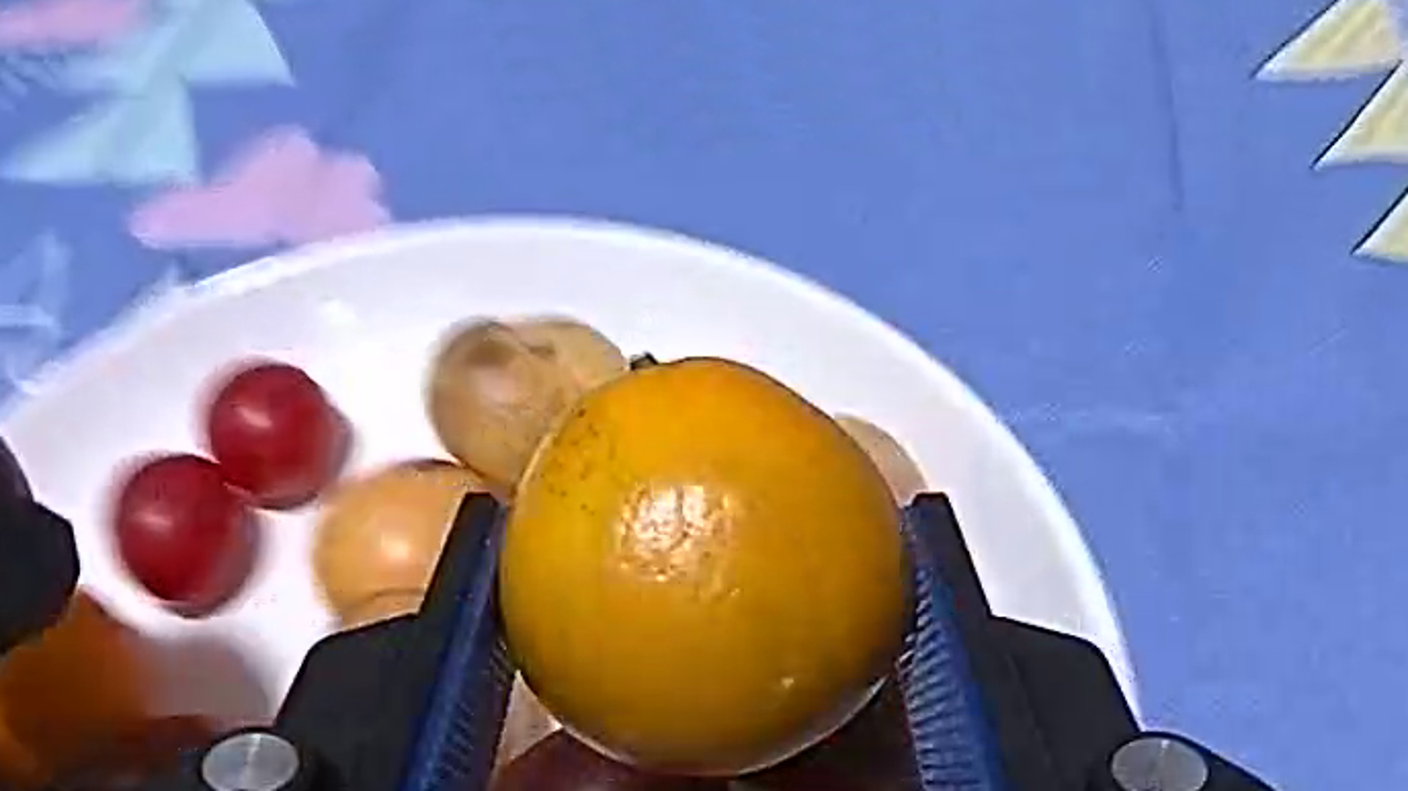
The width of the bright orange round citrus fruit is 3.6 centimeters.
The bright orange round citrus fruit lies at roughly 10.1 centimeters from the camera.
